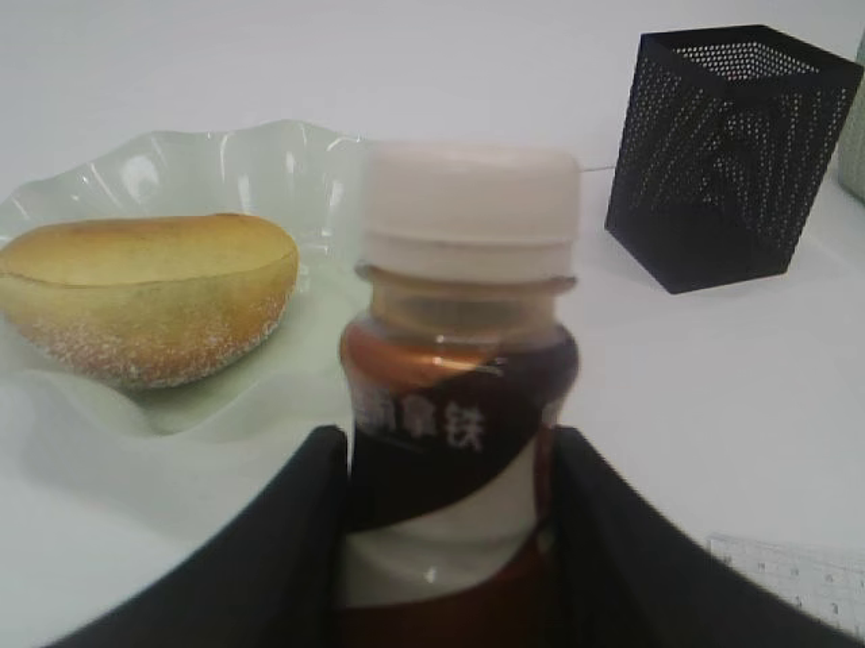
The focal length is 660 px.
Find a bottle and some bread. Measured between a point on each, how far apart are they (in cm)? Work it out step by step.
Bottle: at (461, 358), depth ≈ 8.7 cm
Bread: at (145, 303), depth ≈ 23.7 cm
Gap across the image ≈ 10.6 cm
Depth gap = 23.7 - 8.7 = 15.0 cm
Distance = √(gap across the image² + depth gap²) = √(10.6² + 15.0²) = 18.4 cm
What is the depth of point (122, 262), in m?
0.237
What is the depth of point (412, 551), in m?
0.089
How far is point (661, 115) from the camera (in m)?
0.324
